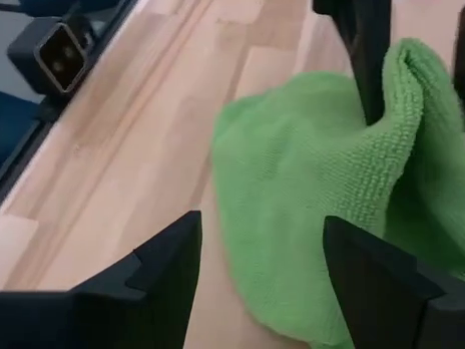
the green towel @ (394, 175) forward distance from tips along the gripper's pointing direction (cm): 0.9
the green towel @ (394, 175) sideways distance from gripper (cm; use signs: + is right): 4.6
